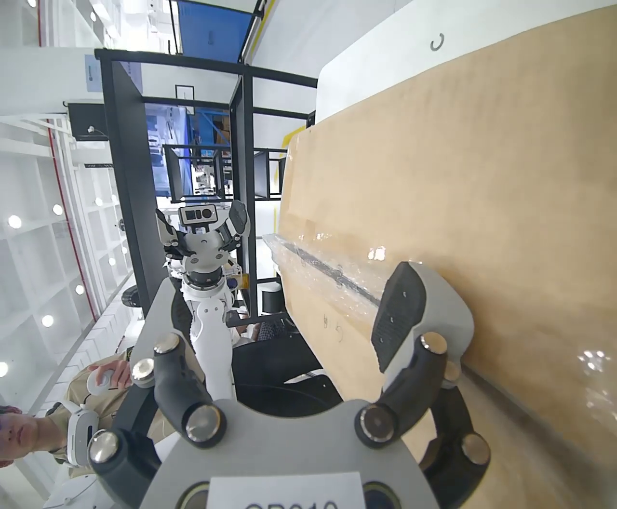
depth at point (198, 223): 17in
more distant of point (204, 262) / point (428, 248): Point (204, 262)
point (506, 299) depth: 3in
